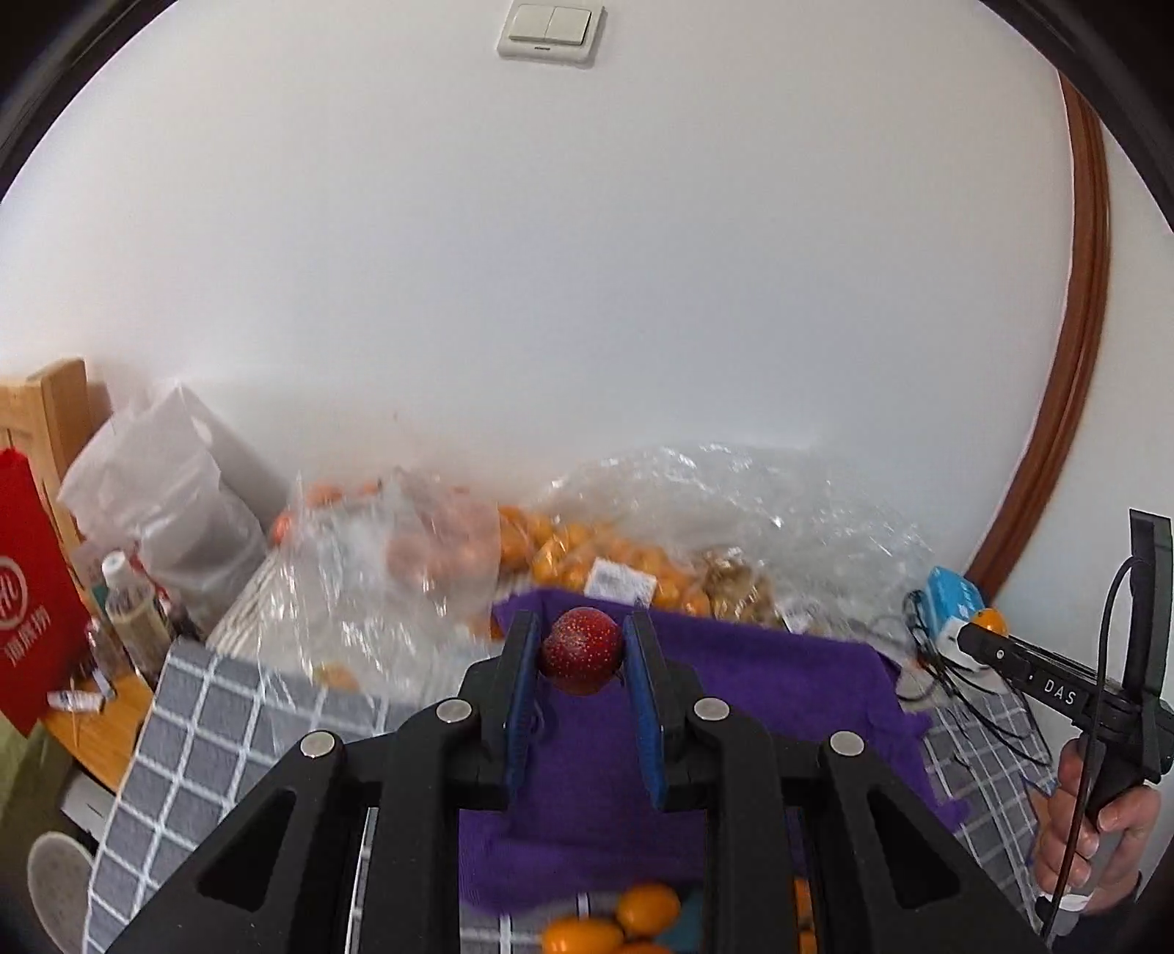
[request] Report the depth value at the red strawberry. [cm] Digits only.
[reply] 10.5
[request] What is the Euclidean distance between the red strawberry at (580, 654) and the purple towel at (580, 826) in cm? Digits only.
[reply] 18.6
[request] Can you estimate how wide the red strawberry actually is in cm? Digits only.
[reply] 2.2
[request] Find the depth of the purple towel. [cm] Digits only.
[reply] 21.6
